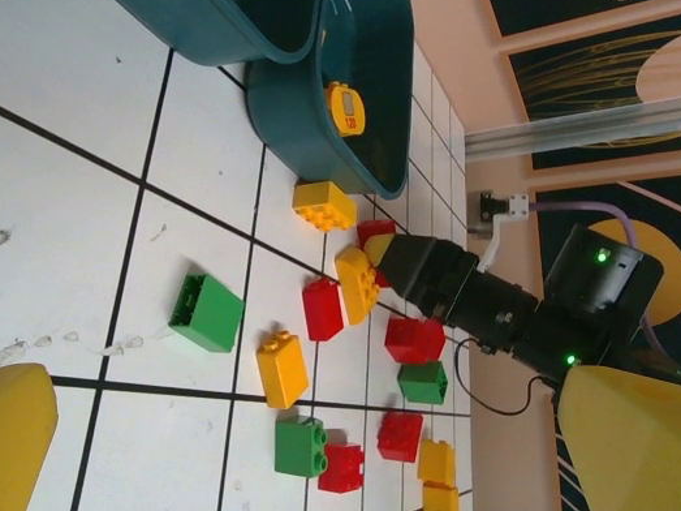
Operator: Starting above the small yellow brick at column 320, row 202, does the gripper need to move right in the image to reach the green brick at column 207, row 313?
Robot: no
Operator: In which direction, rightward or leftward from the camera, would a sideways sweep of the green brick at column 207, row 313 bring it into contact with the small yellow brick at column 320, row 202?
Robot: rightward
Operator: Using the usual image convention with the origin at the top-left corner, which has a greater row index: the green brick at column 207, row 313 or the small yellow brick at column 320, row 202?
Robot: the green brick
